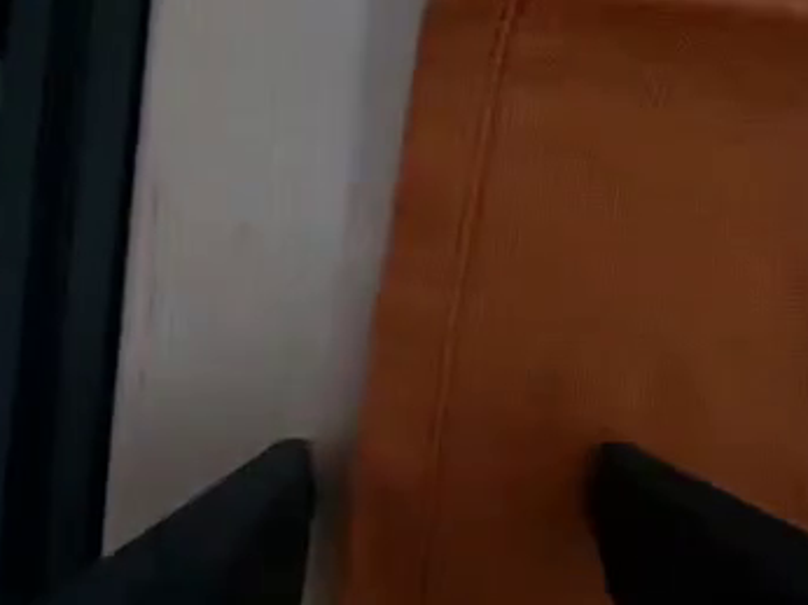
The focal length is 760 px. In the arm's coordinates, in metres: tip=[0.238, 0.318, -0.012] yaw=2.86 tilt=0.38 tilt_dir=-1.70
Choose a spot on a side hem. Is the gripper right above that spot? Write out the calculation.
Side hem: at (430, 400)
Spot straight below the gripper: (453, 473)
Gap right in the picture ~ -0.003 m
Gap up in the picture ~ 0.012 m
Picture right, in the arm's axes = (cos(yaw), sin(yaw)) = (cos(2.86), sin(2.86)) = (-0.961, 0.278)
Picture up, in the arm's axes = (-sin(yaw), cos(yaw)) = (-0.278, -0.961)
Move = gap right * picture right + gap up * picture up = -0.003 * (-0.961, 0.278) + 0.012 * (-0.278, -0.961) = (0.000, -0.012) m
Target = tip + move = (0.238, 0.318) + (0.000, -0.012) = (0.238, 0.306) m
Length of the move = sqrt(0.000**2 + (-0.012)**2) = 0.012 m
Lined up (within 0.02 m)? 0.012 < 0.02, so yes
